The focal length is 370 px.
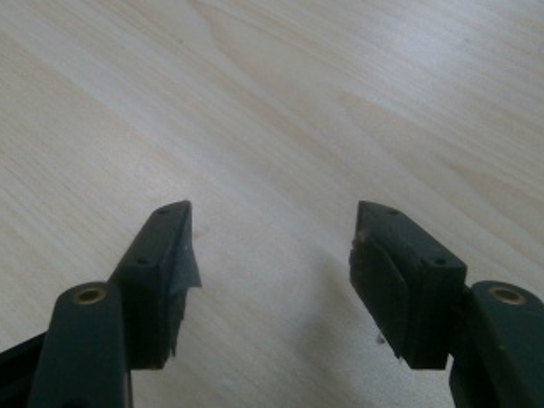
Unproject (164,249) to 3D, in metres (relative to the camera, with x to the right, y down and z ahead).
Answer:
(-0.021, 0.009, 0.071)

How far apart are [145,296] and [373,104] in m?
0.125

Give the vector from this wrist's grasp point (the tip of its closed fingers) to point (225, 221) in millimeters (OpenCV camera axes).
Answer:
(-15, 0, 16)

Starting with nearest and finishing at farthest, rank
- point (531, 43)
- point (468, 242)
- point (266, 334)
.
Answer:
point (266, 334), point (468, 242), point (531, 43)

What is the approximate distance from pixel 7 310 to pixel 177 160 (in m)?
0.074

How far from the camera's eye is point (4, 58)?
145mm

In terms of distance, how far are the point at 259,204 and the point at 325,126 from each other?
0.142 ft

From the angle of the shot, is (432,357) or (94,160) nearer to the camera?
(432,357)

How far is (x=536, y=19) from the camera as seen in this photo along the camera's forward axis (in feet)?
0.595

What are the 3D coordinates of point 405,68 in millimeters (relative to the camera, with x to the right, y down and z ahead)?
(57, -58, 165)

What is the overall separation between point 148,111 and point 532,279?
15.1 cm

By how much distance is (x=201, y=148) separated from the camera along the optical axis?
0.139 metres

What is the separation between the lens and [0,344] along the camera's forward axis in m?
0.105

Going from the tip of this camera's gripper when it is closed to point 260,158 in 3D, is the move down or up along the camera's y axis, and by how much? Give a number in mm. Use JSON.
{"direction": "up", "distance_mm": 23}

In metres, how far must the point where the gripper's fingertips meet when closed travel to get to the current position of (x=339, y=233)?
0.032

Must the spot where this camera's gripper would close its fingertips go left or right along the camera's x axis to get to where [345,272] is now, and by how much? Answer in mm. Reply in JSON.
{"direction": "right", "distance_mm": 26}

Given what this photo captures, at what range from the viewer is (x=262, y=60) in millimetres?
159

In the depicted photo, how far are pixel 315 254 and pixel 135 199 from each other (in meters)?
0.066

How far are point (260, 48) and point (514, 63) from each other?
0.367 ft

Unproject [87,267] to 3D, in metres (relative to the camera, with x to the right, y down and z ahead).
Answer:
(-0.061, 0.021, 0.117)

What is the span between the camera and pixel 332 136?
0.484 ft

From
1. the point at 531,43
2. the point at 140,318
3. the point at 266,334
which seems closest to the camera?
the point at 140,318

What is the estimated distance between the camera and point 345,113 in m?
0.153

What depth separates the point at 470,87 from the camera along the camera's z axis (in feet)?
0.539

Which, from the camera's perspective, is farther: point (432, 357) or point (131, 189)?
point (131, 189)

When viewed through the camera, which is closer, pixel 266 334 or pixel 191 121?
pixel 266 334

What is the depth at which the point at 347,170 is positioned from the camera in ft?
0.467
